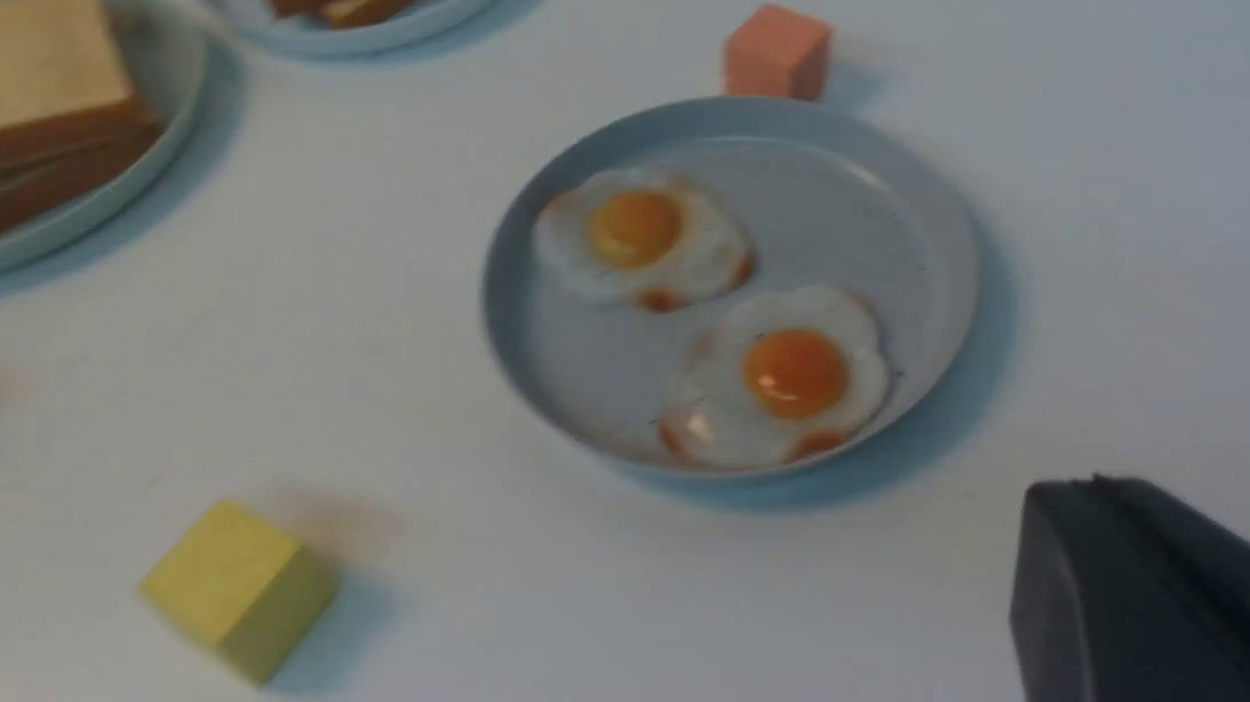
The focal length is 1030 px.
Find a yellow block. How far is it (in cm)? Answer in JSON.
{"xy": [239, 585], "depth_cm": 30.1}
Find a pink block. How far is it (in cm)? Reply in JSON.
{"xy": [778, 48], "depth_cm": 44.7}
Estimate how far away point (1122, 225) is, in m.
0.417
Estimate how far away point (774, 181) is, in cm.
44.0
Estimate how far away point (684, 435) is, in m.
0.358
